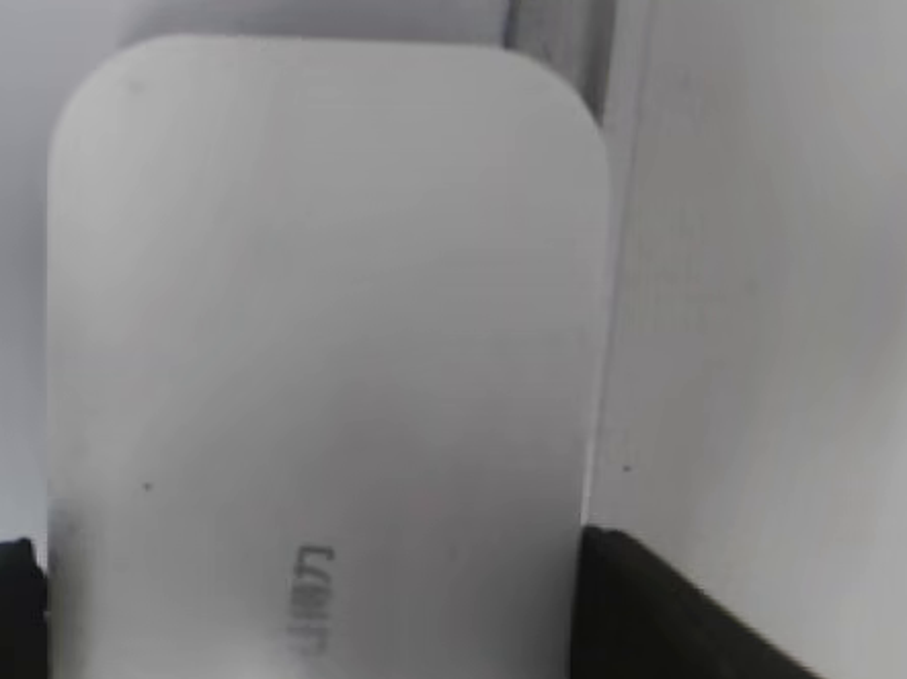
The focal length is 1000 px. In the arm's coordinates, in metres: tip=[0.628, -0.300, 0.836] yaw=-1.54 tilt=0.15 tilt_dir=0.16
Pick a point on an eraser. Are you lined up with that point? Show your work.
Eraser: pixel (321, 472)
Spot straight below the gripper: (304, 604)
Gap right in the image ≈ 0.002 m
Gap up in the image ≈ 0.021 m
Image right, in the arm's axes = (cos(yaw), sin(yaw)) = (cos(-1.54), sin(-1.54)) = (0.031, -1.000)
Image up, in the arm's axes = (-sin(yaw), cos(yaw)) = (1.000, 0.031)
Move = gap right × image right + gap up × image up = 0.002 × (0.031, -1.000) + 0.021 × (1.000, 0.031) = (0.021, -0.001) m
Goal = tip + move = (0.628, -0.300) + (0.021, -0.001) = (0.649, -0.301) m
Distance to move = √(0.021² + (-0.001)²) = 0.021 m
Lined up (within 0.02 m)? 0.021 ≥ 0.02, so no
